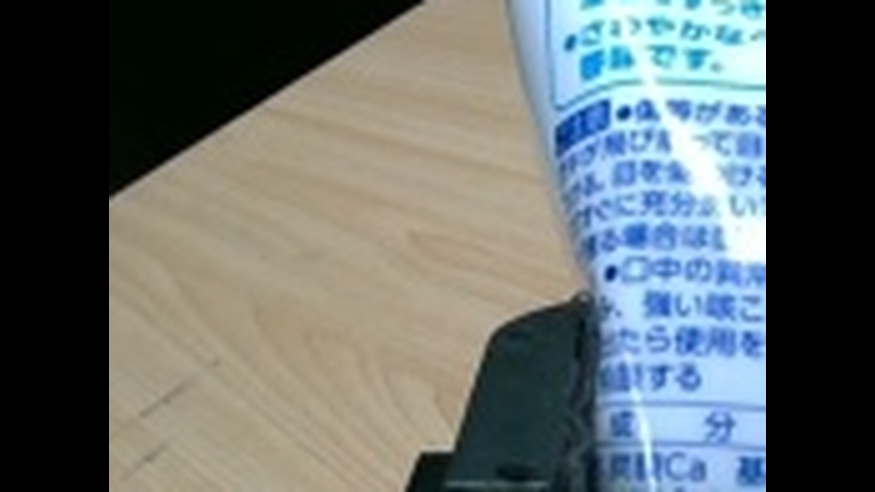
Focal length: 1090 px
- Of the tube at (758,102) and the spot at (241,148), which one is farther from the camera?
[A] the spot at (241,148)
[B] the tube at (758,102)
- A
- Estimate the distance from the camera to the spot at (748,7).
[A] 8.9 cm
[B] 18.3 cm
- A
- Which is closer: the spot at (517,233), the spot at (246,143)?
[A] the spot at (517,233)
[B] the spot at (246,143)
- A
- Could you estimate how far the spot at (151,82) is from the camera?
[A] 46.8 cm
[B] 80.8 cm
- B
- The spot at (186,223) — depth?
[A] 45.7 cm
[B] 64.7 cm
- A
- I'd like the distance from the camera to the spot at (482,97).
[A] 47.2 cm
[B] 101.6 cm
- A
